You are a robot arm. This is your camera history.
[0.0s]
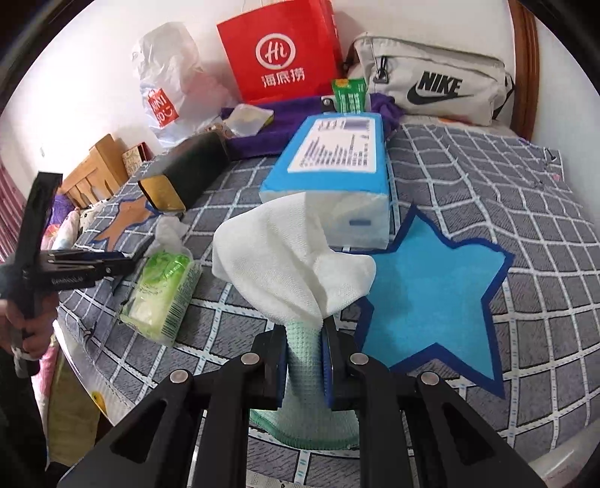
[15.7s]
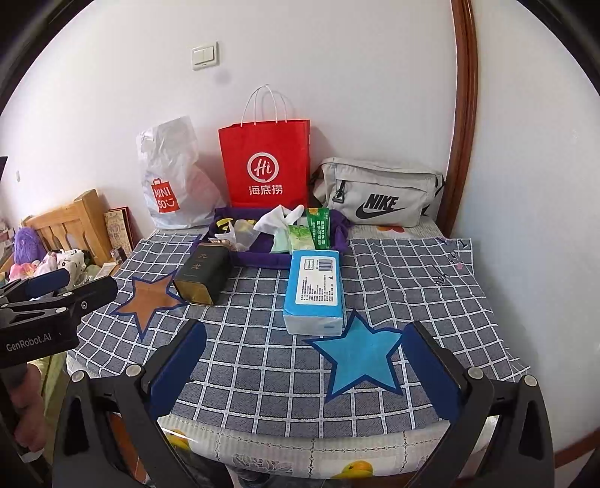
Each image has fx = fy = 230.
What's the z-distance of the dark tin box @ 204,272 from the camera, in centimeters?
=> 39
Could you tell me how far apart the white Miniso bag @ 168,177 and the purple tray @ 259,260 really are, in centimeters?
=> 33
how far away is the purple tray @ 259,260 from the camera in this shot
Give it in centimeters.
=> 48
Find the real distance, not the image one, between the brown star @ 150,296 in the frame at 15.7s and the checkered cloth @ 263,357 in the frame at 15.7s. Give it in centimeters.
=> 29
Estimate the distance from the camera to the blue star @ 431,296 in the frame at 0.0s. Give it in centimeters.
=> 13
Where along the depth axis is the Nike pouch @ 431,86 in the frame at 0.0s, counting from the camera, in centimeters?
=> 30
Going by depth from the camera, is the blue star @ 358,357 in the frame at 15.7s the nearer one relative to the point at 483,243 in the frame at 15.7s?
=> Yes.
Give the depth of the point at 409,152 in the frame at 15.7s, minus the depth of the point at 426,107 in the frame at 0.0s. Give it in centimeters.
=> 30
